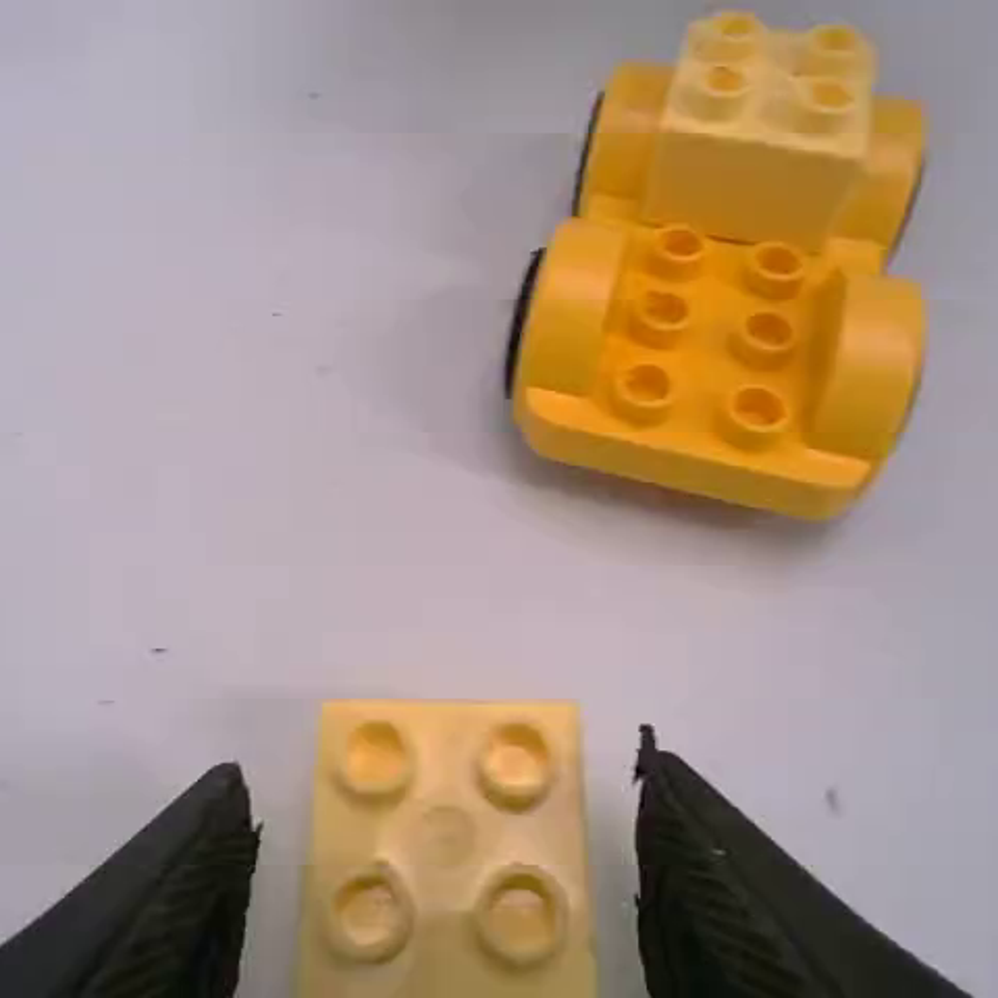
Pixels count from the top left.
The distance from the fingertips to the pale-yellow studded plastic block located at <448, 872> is 0.4 inches.
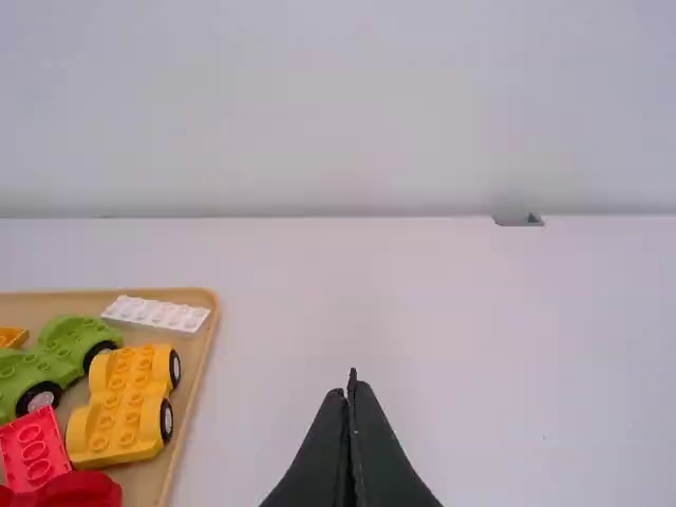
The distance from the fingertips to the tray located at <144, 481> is 9.3 inches.
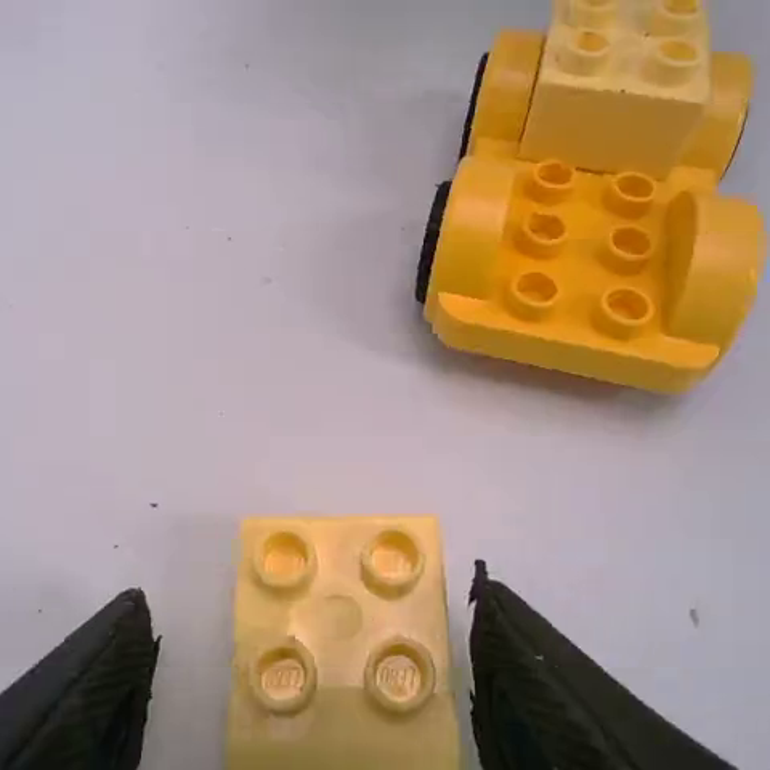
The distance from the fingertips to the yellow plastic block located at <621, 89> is 4.5 inches.
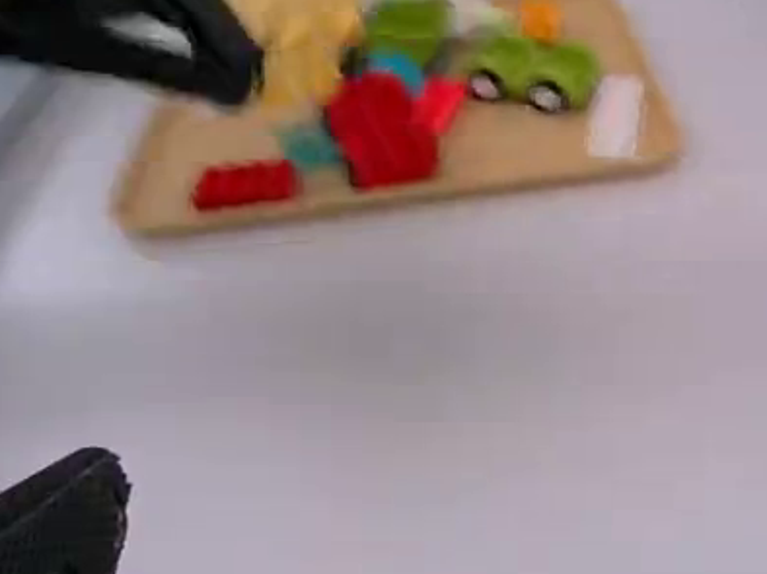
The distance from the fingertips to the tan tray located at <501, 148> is 17.2 inches.
